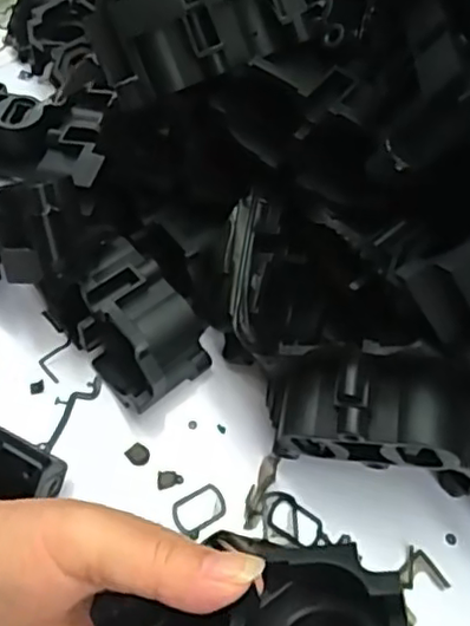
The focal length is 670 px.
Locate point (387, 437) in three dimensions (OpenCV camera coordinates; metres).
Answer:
(0.062, 0.049, 0.293)

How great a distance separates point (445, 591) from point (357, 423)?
0.09m

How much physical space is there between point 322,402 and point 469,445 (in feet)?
0.20

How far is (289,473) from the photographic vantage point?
13.64 inches

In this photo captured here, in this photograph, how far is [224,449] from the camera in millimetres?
353

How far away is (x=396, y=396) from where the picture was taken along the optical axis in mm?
295

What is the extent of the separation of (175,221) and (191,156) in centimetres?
4.2

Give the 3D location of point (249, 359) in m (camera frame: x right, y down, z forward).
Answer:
(0.007, 0.022, 0.365)

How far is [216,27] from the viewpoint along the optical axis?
30.4cm

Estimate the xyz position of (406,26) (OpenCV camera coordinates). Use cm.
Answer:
(7.6, -12.6, 28.1)

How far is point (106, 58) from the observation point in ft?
1.00

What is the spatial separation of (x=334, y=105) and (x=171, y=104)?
0.277 ft

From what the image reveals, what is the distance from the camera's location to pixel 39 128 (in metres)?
0.41

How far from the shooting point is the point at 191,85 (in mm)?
315

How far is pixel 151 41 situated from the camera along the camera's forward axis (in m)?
0.30

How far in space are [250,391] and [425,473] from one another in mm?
94

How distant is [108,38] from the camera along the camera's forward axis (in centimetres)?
30.0
